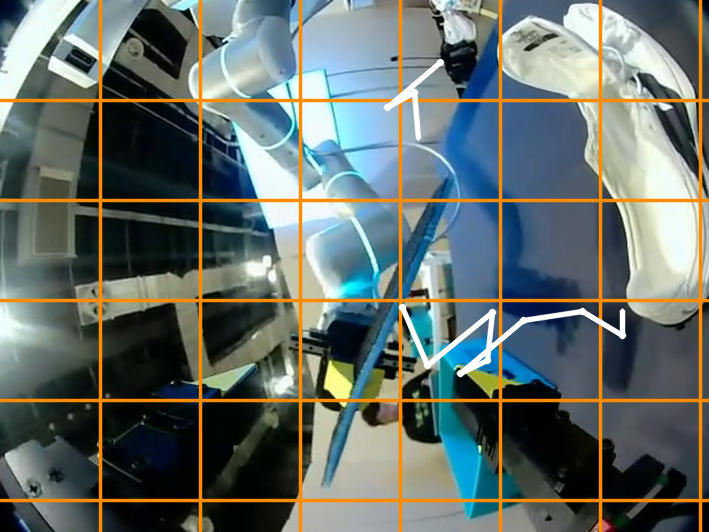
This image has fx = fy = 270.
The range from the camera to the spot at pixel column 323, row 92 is 1.37 meters.
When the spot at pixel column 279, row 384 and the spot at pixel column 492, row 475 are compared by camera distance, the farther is the spot at pixel column 279, row 384.
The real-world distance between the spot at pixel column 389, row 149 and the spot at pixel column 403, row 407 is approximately 1.97 meters.
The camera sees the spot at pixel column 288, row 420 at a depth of 5.59 meters.
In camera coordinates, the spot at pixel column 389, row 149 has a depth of 2.06 meters.
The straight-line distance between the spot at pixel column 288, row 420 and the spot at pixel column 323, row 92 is 6.50 meters.
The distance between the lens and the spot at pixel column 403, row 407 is 1.66 meters.
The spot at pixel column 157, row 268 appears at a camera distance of 3.34 meters.
